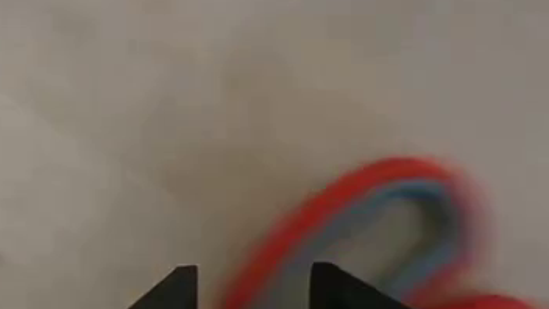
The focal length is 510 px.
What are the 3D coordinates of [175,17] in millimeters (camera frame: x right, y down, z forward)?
(-22, -31, 114)

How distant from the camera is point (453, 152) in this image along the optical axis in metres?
0.119

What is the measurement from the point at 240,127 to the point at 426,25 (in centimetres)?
4.7

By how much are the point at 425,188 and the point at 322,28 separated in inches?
1.64

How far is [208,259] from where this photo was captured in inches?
4.43

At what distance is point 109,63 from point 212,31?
0.95 inches

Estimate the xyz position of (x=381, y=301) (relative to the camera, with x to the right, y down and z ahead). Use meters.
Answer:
(0.018, 0.025, 0.086)

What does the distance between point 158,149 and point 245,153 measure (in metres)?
0.020

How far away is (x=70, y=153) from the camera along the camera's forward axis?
11.0 cm

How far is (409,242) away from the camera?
4.40 inches

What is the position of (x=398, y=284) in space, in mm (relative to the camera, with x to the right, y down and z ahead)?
(27, 29, 114)

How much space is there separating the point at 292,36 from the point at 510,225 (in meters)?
0.065

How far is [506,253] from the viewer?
0.392ft

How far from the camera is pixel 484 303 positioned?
0.381 ft

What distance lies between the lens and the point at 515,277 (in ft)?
0.392

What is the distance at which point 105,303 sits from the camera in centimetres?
11.0

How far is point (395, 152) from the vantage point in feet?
0.386

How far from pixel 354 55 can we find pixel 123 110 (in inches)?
2.09
